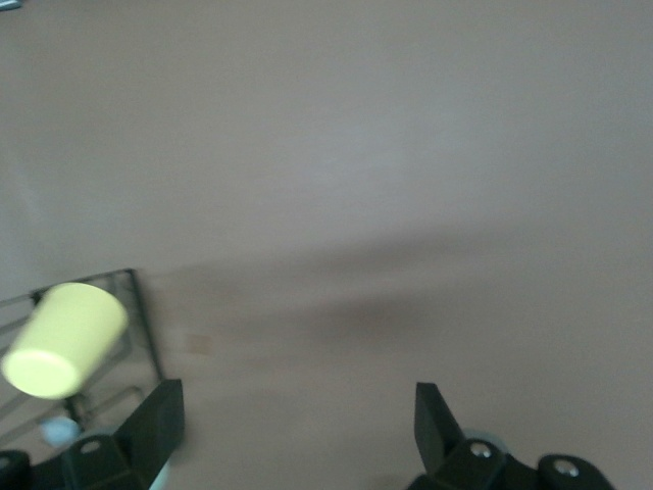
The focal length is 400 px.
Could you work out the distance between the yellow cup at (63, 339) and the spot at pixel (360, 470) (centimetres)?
35.3 cm.
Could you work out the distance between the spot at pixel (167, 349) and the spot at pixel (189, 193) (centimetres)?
19.1 cm.
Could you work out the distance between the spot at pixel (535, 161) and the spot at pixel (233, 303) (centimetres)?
36.6 cm.
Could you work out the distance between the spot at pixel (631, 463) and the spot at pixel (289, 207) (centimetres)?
47.2 cm.
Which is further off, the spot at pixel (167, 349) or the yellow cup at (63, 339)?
The spot at pixel (167, 349).
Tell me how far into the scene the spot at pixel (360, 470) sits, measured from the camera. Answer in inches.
18.4 in.
